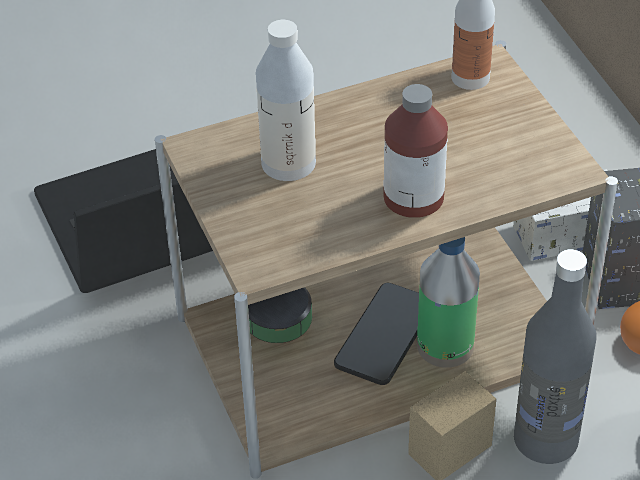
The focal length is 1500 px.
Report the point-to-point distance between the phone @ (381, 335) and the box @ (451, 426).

The box @ (451, 426) lies at a distance from the phone @ (381, 335) of about 0.21 m.

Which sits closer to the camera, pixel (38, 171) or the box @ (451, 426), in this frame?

Checking pixel (38, 171) against the box @ (451, 426), the one with less depth is the box @ (451, 426).

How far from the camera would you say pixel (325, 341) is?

The distance from the camera to pixel (325, 341) is 1.85 m.

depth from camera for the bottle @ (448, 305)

Seen from the camera, the bottle @ (448, 305) lies at a depth of 1.74 m.

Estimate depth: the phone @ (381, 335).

Along the camera's viewing axis, the phone @ (381, 335) is 1.84 m out.

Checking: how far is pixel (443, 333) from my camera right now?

In this image, the depth of pixel (443, 333) is roughly 1.77 m.

